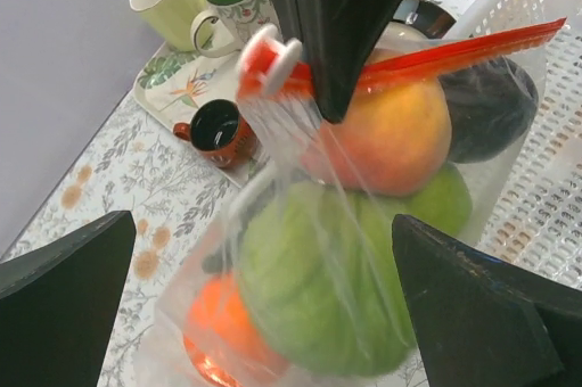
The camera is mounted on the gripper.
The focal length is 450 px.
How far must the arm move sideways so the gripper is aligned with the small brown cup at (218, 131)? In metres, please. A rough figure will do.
0.06 m to the left
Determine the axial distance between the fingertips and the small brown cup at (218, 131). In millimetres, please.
Approximately 333 mm
